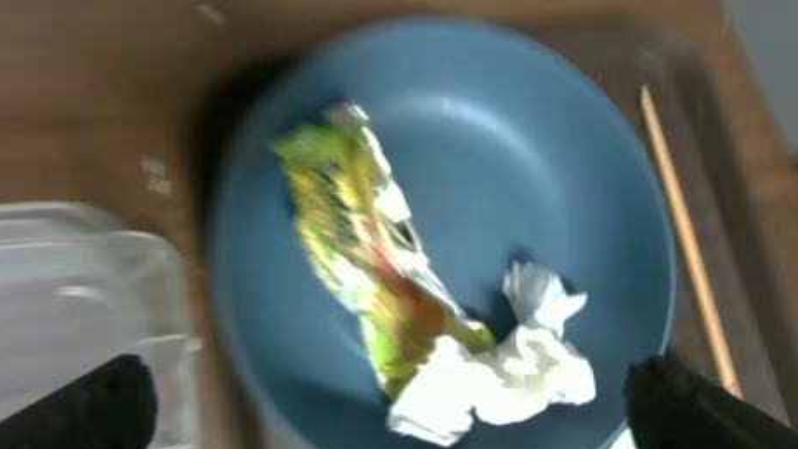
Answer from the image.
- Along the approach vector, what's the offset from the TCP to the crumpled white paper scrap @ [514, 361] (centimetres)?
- Approximately 11.5 cm.
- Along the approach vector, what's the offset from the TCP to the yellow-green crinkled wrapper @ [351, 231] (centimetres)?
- Approximately 14.5 cm.
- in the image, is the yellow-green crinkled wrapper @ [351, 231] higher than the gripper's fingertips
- Yes.
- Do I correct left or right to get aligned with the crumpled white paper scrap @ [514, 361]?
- Right.
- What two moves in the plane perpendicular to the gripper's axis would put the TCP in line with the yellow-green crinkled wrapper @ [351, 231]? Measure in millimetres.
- Left 16 mm and down 55 mm.
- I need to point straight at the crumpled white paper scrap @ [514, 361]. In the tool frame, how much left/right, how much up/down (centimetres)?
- Right 5.4 cm and down 10.2 cm.
